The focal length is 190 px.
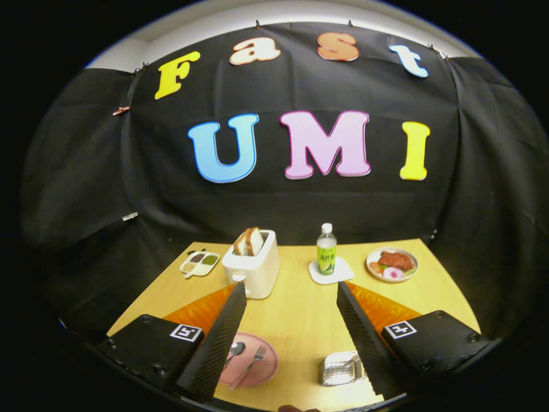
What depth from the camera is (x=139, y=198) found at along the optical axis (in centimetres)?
88.7

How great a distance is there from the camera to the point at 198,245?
929 mm

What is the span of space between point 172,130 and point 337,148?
0.76m

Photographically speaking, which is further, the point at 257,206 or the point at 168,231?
the point at 168,231

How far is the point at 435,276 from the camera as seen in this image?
426 millimetres

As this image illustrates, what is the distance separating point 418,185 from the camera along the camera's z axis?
0.66 m

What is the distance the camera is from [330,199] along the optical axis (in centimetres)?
75.1

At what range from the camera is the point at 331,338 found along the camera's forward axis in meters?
0.32

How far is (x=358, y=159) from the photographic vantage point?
669 mm

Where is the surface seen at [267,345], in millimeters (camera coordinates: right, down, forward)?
(-26, 362, 311)

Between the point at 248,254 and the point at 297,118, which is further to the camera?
the point at 297,118

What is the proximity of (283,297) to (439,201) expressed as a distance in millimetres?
877

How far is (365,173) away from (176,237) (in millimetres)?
1037

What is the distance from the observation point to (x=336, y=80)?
561 mm

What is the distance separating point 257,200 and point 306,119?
43.6 centimetres

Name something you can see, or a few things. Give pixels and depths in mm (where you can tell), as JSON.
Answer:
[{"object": "wire cutlery holder", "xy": [341, 367]}, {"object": "pink plate", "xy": [265, 369]}, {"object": "wooden table", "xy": [299, 320], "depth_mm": 400}, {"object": "small bottle", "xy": [326, 250], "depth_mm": 526}, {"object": "spoon", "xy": [236, 349], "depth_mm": 303}, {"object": "divided snack tray", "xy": [200, 264], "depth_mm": 712}]

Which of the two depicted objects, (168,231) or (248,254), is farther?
(168,231)

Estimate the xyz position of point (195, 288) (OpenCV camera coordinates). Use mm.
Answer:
(-292, 330, 569)
